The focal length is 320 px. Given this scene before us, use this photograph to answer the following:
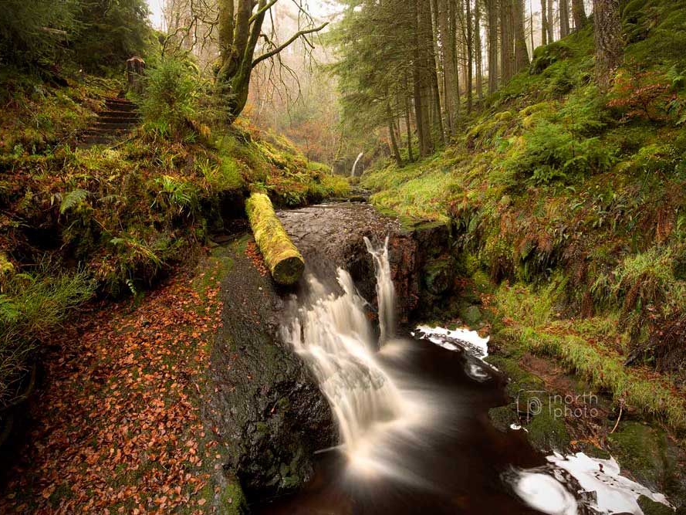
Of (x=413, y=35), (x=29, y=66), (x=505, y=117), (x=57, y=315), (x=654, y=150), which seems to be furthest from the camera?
(x=413, y=35)

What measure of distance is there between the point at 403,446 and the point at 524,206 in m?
5.63

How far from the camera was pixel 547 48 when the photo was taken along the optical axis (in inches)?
459

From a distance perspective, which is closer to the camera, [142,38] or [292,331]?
[292,331]

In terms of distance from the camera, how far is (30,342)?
356cm

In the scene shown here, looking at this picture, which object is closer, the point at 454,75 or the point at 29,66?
the point at 29,66

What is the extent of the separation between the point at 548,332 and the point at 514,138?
558cm

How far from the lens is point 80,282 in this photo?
4.49m

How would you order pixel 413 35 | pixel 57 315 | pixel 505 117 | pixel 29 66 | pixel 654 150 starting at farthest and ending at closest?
1. pixel 413 35
2. pixel 505 117
3. pixel 29 66
4. pixel 654 150
5. pixel 57 315

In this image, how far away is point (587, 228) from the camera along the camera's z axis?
19.4 feet

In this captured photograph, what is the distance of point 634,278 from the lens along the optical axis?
16.0 feet

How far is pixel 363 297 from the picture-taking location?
6.91 m

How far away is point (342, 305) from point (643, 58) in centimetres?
923

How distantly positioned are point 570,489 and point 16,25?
35.1 ft

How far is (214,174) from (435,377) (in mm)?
6012

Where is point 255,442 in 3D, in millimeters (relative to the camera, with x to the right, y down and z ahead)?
(-995, 2108, 3711)

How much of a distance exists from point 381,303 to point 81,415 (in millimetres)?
5212

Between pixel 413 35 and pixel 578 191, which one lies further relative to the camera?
pixel 413 35

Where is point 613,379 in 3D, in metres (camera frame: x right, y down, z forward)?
(3.80, 1.71, 4.47)

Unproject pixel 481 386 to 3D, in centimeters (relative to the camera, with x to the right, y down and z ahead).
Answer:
(240, 222, 553)

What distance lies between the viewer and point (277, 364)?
179 inches

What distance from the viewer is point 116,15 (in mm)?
10201

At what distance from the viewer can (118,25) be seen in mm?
10342
